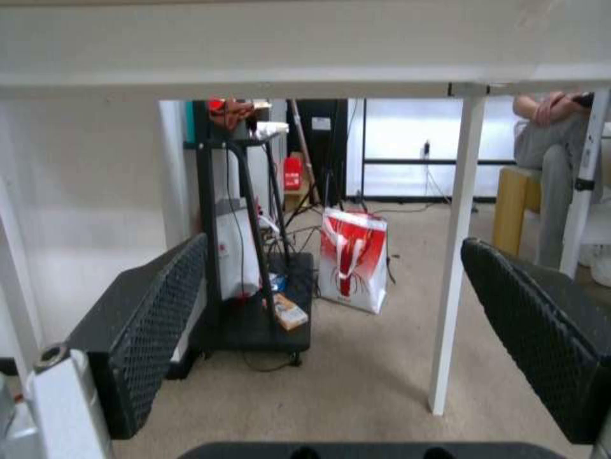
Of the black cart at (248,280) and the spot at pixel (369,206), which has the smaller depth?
The black cart at (248,280).

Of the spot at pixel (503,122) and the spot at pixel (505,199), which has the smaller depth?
The spot at pixel (505,199).

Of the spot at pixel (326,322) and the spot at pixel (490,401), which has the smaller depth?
The spot at pixel (490,401).

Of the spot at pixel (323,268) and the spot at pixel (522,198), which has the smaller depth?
The spot at pixel (323,268).

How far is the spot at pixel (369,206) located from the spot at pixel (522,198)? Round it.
4 ft.

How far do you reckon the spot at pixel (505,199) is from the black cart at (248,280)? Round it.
5 ft.

